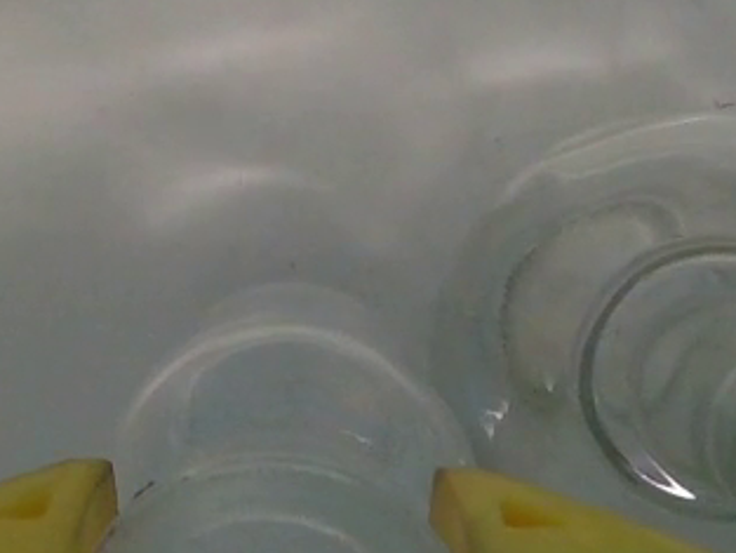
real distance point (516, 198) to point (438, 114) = 2.3 centimetres
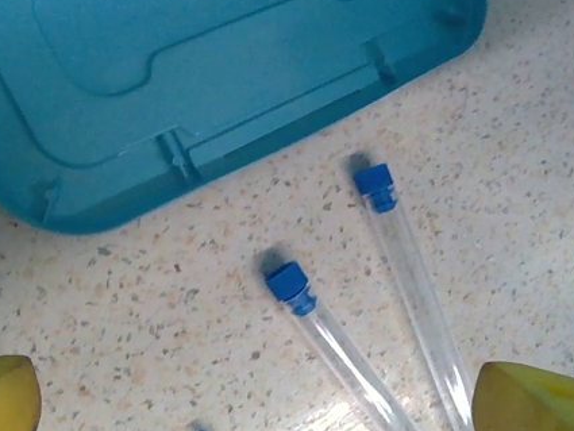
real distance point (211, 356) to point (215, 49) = 12.6 centimetres
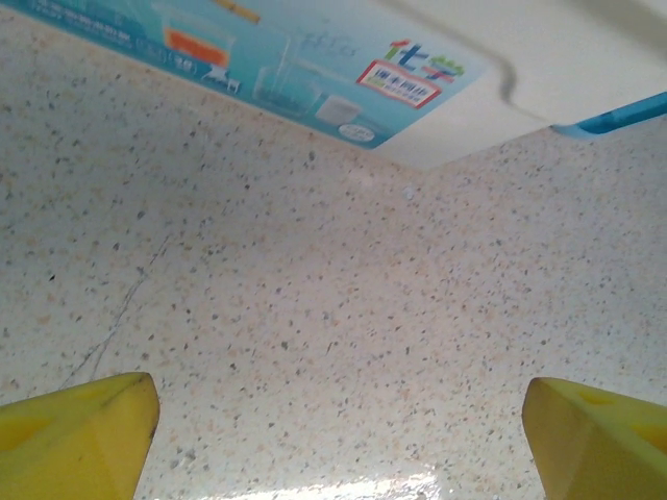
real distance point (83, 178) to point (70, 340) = 7.5 centimetres
